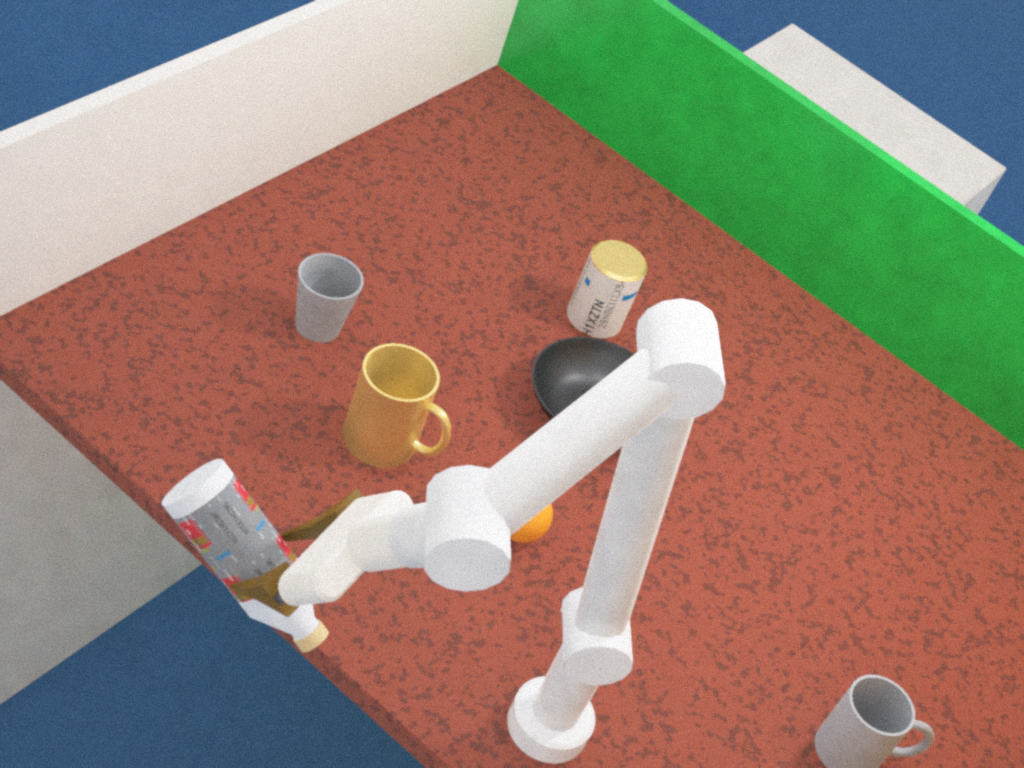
Ranking the mug @ (862, 741) and the can @ (606, 289) by distance from the camera, which comes out farther?
can
I need to know if the bottle @ (238, 543) is closer than 9 ft to the camera. Write 1 for yes and 0 for no.
1
Between point (569, 402) and point (72, 590), how much farther out is the latter in feet?
1.5
If I'm looking through this camera, how far away is point (648, 298) in feet?
7.2
So is point (332, 302) further from the camera than 9.8 ft, would you say? Write 1 for yes and 0 for no.
0
So how far away from us is point (124, 262) in this picture in feet?
6.5
Give me the depth of point (270, 335). Report lengths in feet.
6.5
